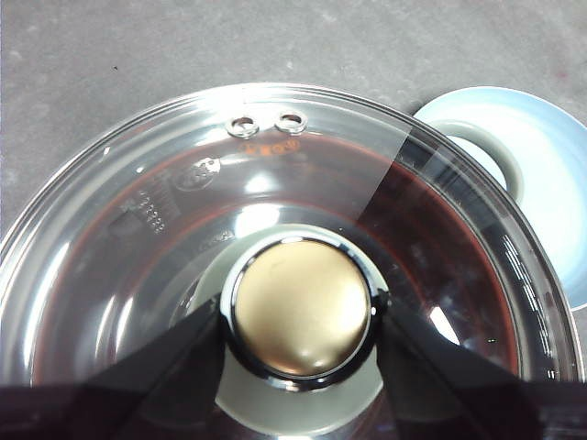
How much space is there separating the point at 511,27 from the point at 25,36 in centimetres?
49.1

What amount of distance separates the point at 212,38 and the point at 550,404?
16.80 inches

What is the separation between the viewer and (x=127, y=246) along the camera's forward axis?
0.21m

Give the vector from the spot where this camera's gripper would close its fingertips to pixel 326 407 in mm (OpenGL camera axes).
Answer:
(7, -26, -1)

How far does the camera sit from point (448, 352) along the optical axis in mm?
91

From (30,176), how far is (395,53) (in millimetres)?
352

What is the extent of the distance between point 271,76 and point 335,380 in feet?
1.12

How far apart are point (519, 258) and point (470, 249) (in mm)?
21

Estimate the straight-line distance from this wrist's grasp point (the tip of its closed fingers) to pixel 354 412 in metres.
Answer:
0.03

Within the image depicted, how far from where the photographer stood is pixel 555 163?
38.3 centimetres

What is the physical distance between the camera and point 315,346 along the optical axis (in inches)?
4.25

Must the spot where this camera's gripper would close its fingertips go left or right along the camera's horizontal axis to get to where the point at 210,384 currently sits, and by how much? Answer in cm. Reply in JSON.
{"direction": "left", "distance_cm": 2.6}

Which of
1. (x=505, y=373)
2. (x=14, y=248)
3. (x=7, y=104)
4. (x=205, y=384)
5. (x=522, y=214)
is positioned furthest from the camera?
(x=7, y=104)

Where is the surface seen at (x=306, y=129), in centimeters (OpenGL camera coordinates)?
(0.3, 4.7, -21.6)

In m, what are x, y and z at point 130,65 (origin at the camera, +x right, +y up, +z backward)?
(-0.157, 0.144, -0.388)

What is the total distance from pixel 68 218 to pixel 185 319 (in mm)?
111

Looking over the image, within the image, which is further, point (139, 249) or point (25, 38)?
point (25, 38)

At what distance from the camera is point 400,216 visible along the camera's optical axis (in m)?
0.22

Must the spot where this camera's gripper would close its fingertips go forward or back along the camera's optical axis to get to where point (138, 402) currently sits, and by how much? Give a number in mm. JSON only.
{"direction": "back", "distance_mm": 47}

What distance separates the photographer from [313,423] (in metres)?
0.12

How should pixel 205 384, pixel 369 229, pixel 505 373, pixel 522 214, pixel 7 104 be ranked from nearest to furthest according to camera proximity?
1. pixel 505 373
2. pixel 205 384
3. pixel 522 214
4. pixel 369 229
5. pixel 7 104

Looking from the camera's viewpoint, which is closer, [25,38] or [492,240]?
[492,240]

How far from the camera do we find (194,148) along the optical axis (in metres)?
0.21

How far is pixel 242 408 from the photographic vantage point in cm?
12.2

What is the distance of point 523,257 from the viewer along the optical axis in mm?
192

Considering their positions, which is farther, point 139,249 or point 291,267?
point 139,249

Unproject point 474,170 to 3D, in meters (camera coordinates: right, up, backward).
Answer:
(0.086, 0.025, -0.206)
